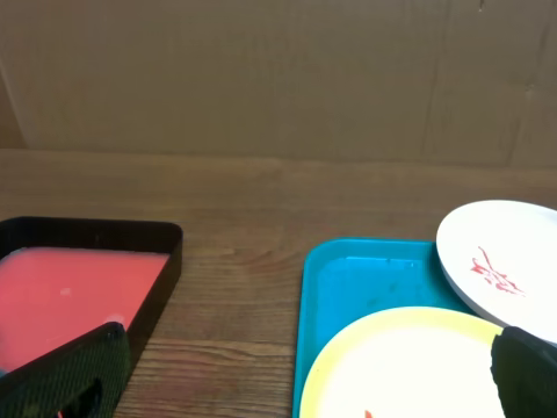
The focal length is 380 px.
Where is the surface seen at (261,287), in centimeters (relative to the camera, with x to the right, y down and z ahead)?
(-1.5, 7.3, 35.5)

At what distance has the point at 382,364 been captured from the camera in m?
0.274

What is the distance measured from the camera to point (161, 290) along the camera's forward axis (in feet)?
1.054

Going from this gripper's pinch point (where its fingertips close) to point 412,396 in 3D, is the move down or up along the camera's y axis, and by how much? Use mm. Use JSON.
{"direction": "down", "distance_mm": 95}

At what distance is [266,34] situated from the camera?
1.768 feet

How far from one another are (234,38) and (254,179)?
20.4 centimetres

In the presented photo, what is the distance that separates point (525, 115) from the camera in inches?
21.50

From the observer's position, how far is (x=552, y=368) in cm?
6.8

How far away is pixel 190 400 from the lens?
0.261 meters

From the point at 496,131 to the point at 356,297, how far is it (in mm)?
409

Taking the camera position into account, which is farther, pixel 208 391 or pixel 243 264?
pixel 243 264

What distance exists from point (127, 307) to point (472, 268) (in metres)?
0.314

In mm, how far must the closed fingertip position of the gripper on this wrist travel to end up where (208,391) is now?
203

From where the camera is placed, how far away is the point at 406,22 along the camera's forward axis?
0.507 metres

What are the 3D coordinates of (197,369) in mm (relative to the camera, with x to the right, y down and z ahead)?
(-59, 118, 281)

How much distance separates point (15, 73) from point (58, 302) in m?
0.456

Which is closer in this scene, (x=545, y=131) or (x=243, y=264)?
(x=243, y=264)

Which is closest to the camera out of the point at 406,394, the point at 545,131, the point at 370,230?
the point at 406,394

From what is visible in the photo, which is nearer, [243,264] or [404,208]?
[243,264]

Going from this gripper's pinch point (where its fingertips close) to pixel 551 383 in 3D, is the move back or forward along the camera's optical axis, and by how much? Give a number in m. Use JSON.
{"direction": "back", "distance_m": 0.026}

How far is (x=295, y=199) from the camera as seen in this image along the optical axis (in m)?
0.500

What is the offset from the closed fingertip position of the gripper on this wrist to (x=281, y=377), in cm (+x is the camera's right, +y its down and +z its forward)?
(-0.5, 8.8, 17.8)

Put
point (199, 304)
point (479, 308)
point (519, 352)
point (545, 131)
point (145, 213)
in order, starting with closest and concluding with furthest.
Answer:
point (519, 352) < point (479, 308) < point (199, 304) < point (145, 213) < point (545, 131)

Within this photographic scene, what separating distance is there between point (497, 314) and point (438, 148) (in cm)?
36.7

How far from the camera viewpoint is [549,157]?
0.571 m

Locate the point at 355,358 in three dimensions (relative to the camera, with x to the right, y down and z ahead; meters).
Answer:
(0.057, 0.111, 0.275)

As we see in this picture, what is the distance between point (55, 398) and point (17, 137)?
2.401ft
